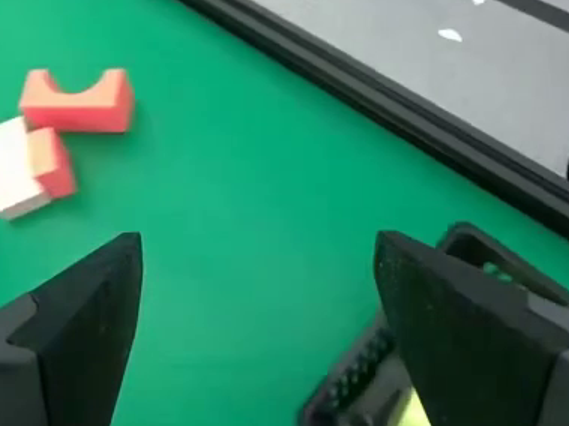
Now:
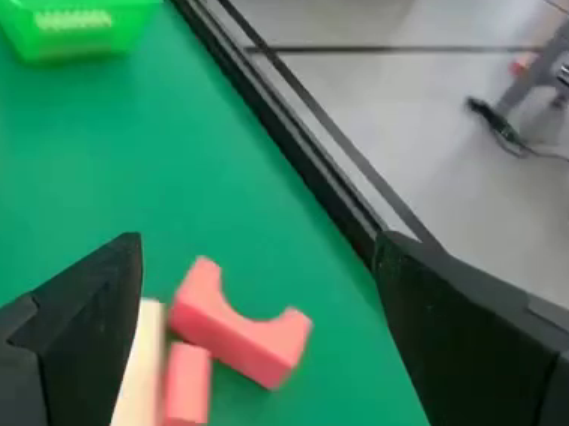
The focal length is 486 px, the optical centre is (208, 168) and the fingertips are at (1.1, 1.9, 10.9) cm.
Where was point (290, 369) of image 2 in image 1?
[127, 111]
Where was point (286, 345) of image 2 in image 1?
[107, 96]
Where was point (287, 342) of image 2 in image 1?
[108, 93]
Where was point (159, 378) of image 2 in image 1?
[30, 158]
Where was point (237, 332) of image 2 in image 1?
[68, 105]
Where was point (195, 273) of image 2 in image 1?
[30, 83]
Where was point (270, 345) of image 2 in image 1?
[99, 101]
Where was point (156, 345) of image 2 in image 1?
[25, 143]
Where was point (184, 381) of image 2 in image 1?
[40, 152]
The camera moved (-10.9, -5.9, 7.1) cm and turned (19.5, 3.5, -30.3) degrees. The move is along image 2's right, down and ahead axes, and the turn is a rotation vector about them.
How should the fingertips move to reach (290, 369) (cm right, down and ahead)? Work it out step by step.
In image 1: (127, 111)
Lens distortion: small
Corrected for the turn = (127, 111) rotated by (-19.5, -3.5, 30.3) degrees = (94, 229)
Shift in x = 94 - 290 = -196 px
Pixels from centre = 94 - 208 = -114 px
Depth = (focal length * move right - pixels from centre * move ahead) / shift = (486 * (-10.9) - (-114) * 7.1) / (-196) = (-5297.4 - (-809.4)) / (-196) = -4488 / (-196) = 22.9 cm
Right of the camera = (x - centre x) * depth / focal length = (290 - 208) * 22.9 / 486 = 3.9 cm
Down from the camera = (y - centre y) * depth / focal length = (369 - 168) * 22.9 / 486 = 9.5 cm
From the fingertips = (right, down, depth) - fingertips = (3.9, 9.5, 22.9) - (1.1, 1.9, 10.9) = (2.8, 7.6, 12.0) cm
If I closed now, would that point be between the fingertips? no
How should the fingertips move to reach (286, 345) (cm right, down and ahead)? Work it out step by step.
In image 1: (107, 96)
Lens distortion: small
Corrected for the turn = (107, 96) rotated by (-19.5, -3.5, 30.3) degrees = (85, 206)
Shift in x = 85 - 286 = -201 px
Pixels from centre = 85 - 208 = -123 px
Depth = (focal length * move right - pixels from centre * move ahead) / shift = (486 * (-10.9) - (-123) * 7.1) / (-201) = (-5297.4 - (-873.3)) / (-201) = -4424.1 / (-201) = 22.0 cm
Right of the camera = (x - centre x) * depth / focal length = (286 - 208) * 22.0 / 486 = 3.5 cm
Down from the camera = (y - centre y) * depth / focal length = (345 - 168) * 22.0 / 486 = 8.0 cm
From the fingertips = (right, down, depth) - fingertips = (3.5, 8.0, 22.0) - (1.1, 1.9, 10.9) = (2.4, 6.1, 11.1) cm
If I closed now, would that point be between the fingertips? no
